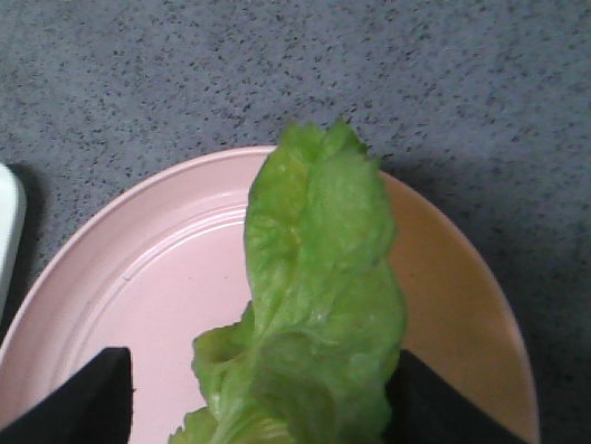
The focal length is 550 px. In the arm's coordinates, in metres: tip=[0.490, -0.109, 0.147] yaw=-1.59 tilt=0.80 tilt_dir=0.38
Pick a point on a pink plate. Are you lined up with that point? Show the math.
Pink plate: pixel (150, 274)
Spot straight below the gripper: (258, 390)
Gap right in the picture ≈ -0.080 m
Gap up in the picture ≈ 0.059 m
Picture right, in the arm's axes = (cos(yaw), sin(yaw)) = (cos(-1.59), sin(-1.59)) = (-0.019, -1.000)
Picture up, in the arm's axes = (-sin(yaw), cos(yaw)) = (1.000, -0.019)
Move = gap right × picture right + gap up × picture up = -0.080 × (-0.019, -1.000) + 0.059 × (1.000, -0.019) = (0.061, 0.079) m
Goal = tip + move = (0.490, -0.109) + (0.061, 0.079) = (0.551, -0.030) m
Distance to move = √(0.061² + 0.079²) = 0.100 m
Lined up (within 0.02 m)? 0.100 ≥ 0.02, so no
